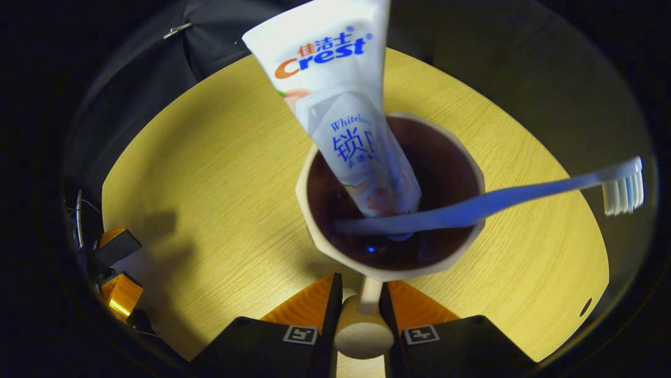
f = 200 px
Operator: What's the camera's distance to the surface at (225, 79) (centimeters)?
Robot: 32.3 centimeters.
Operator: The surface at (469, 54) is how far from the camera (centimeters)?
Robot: 16.9 centimeters.
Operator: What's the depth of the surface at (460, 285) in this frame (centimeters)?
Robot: 13.5 centimeters.
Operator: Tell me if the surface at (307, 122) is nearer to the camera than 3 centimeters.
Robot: Nope.
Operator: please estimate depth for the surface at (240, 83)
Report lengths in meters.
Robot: 0.296 meters.
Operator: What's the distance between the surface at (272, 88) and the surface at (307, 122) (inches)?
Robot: 10.8 inches.
